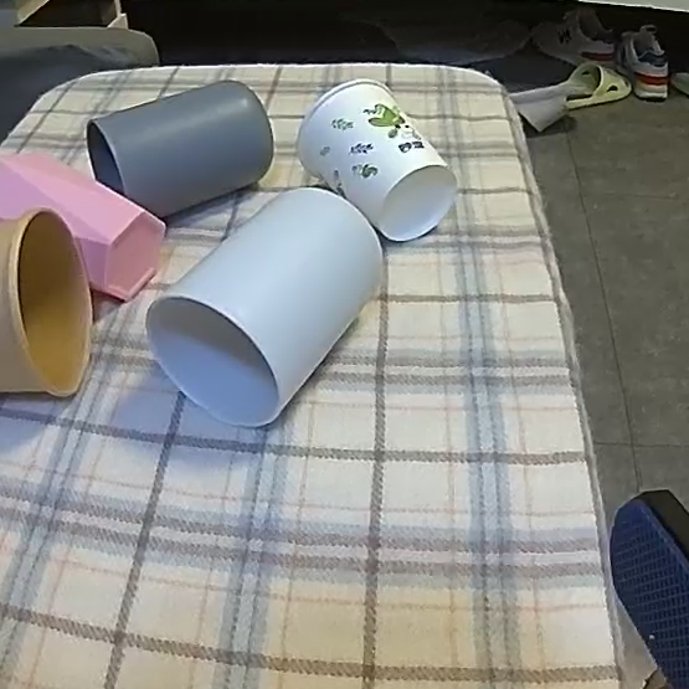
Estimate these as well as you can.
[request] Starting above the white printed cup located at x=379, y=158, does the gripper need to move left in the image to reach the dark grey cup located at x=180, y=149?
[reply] Yes
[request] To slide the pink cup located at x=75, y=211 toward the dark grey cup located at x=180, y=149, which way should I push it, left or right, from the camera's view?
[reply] Right
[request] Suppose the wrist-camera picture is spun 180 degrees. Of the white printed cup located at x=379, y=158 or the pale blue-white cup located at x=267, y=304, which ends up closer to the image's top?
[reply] The pale blue-white cup
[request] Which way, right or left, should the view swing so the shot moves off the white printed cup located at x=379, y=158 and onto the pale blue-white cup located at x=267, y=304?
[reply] Left
